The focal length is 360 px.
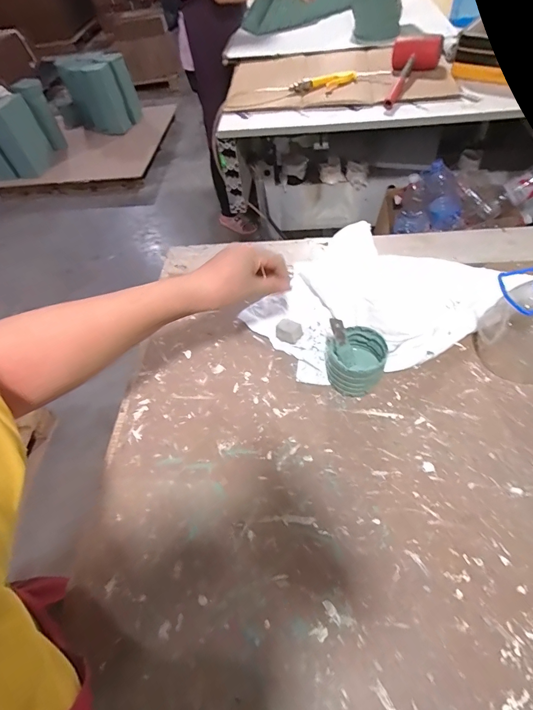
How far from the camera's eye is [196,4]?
4.427 ft

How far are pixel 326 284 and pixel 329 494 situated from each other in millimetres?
274

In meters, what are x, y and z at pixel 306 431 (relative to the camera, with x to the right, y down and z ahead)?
(0.047, 0.090, 0.426)

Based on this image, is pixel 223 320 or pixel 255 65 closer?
pixel 223 320

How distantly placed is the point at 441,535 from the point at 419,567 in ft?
0.125

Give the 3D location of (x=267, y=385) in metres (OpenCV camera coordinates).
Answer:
(0.001, 0.039, 0.467)

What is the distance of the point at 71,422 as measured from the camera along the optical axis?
1512 mm

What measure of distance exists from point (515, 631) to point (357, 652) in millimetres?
132

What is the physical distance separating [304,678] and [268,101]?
3.955ft

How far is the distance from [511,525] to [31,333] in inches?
18.48

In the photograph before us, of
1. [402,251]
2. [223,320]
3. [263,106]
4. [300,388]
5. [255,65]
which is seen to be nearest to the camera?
[300,388]

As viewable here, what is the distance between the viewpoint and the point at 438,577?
1.084 ft

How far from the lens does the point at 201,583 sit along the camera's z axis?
1.145 feet

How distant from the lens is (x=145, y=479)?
410mm

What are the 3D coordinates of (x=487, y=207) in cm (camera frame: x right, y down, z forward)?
(75.3, -50.2, 124.1)

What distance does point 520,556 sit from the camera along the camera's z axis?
1.095 ft

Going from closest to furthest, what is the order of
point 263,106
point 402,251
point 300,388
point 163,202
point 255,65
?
point 300,388
point 402,251
point 263,106
point 255,65
point 163,202

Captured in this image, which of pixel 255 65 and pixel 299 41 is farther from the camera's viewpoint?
pixel 299 41

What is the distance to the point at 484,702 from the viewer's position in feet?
0.925

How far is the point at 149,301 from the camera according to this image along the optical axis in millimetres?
346

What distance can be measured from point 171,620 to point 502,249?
0.664 metres

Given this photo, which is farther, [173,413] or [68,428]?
[68,428]

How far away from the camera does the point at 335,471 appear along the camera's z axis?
396 millimetres
